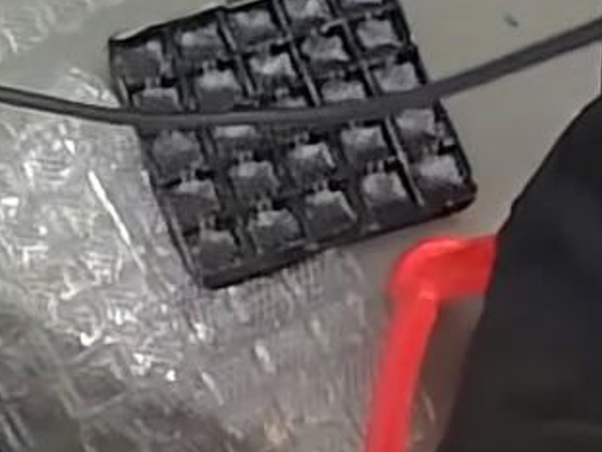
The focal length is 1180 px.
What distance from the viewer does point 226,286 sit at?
3.457 feet

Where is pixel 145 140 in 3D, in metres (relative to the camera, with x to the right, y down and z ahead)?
(-0.142, -0.079, 1.069)

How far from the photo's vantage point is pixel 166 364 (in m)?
1.044

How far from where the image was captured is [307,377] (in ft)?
3.507

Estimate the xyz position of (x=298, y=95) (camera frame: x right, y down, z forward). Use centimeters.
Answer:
(-0.3, -12.1, 109.6)

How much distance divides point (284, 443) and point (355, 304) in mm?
140

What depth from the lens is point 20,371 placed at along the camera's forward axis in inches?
40.06

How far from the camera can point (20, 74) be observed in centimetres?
109.6

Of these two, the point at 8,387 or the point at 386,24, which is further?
the point at 386,24

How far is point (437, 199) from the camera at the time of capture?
42.68 inches

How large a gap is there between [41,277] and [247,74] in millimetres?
268

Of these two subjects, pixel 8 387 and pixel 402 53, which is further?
pixel 402 53

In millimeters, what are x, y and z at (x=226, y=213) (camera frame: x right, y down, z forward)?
(-67, -11, 1060)

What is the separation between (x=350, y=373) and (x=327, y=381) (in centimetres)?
2.2

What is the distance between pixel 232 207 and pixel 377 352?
185 millimetres

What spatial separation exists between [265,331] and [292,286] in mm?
47

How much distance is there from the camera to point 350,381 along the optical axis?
1072mm

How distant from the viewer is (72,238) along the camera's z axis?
1.047 metres

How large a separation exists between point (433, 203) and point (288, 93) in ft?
0.549

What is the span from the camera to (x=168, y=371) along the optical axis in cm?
104.4
